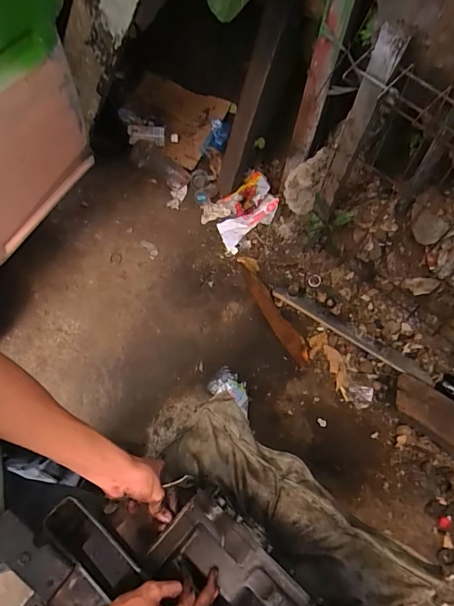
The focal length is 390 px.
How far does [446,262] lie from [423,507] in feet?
2.333

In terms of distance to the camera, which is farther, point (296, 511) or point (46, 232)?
point (46, 232)

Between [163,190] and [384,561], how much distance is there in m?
1.349

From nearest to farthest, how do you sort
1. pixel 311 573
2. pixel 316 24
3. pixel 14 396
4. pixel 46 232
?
pixel 14 396 < pixel 311 573 < pixel 316 24 < pixel 46 232

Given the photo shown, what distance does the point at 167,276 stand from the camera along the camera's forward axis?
4.636 ft

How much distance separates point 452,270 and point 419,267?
0.113 m

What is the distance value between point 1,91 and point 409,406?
51.60 inches

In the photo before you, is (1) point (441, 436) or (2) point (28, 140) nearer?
(2) point (28, 140)

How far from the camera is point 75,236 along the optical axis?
4.705 feet

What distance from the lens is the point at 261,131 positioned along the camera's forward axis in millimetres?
1540

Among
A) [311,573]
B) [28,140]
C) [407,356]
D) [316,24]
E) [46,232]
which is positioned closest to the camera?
[311,573]

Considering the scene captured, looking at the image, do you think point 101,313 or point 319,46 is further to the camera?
point 101,313

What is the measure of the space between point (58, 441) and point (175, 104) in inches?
59.45

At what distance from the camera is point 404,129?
3.625 ft

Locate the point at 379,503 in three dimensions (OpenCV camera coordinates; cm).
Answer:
(45.0, 60.2, 113.5)

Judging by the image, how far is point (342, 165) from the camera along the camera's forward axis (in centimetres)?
104.8

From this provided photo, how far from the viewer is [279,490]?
65.7cm

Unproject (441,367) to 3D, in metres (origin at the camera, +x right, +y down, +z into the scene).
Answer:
(0.659, 0.206, 1.229)

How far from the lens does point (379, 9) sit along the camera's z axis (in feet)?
2.811

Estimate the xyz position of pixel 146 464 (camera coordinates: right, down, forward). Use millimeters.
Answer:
(-107, 212, 482)

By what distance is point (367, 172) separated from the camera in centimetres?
121.9

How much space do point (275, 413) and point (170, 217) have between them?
0.816 meters

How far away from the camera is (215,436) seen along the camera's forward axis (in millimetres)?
688
